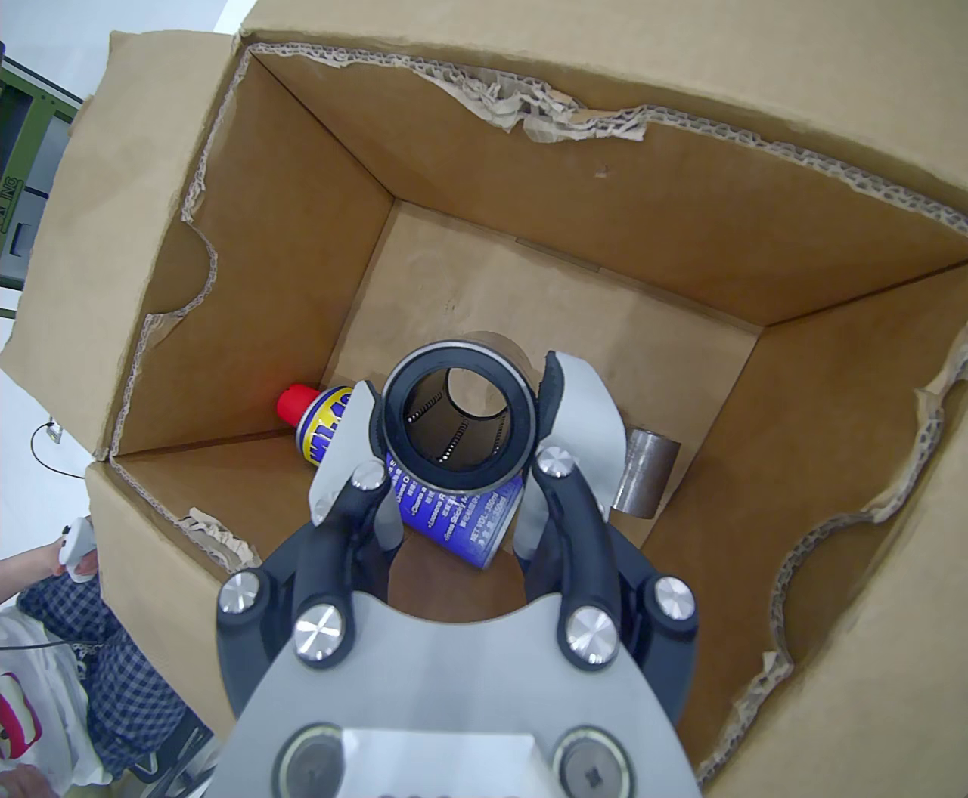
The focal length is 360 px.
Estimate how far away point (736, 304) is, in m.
0.21
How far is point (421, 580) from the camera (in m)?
0.20
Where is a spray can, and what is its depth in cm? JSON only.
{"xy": [469, 527], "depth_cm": 21.5}
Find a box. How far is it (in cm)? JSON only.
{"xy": [724, 203], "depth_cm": 12.8}
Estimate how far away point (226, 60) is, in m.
0.16
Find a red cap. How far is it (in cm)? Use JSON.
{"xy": [297, 397], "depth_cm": 27.1}
